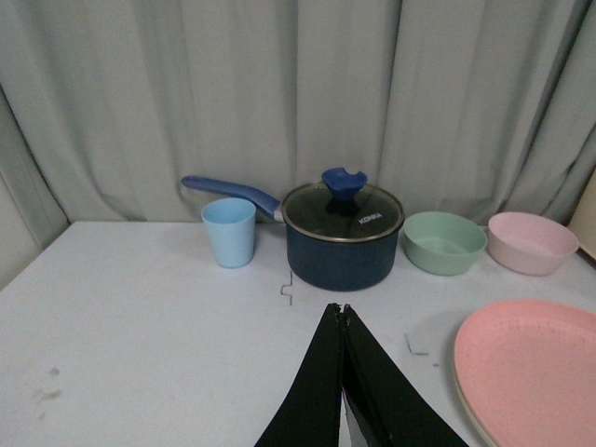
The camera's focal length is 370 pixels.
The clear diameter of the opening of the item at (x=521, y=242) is 105 mm.
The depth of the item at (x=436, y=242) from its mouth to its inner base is 42 mm.
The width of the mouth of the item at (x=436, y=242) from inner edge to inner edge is 107 mm.
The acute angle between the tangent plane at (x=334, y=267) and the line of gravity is 7°.
